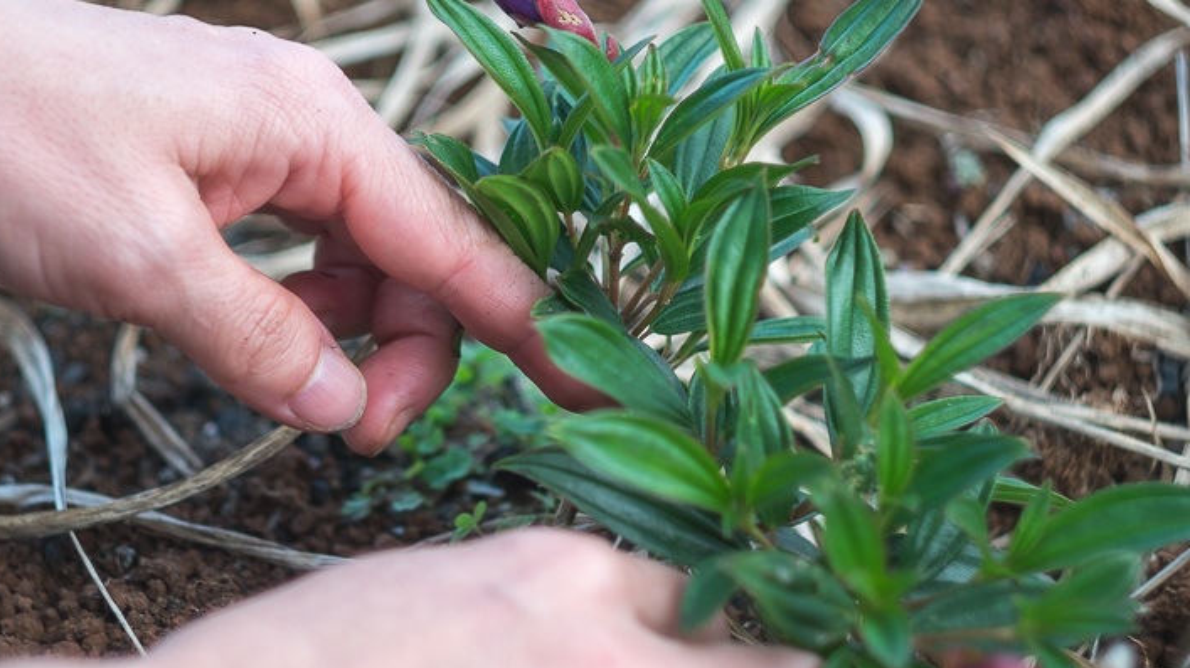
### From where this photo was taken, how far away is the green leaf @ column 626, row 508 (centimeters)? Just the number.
47.7

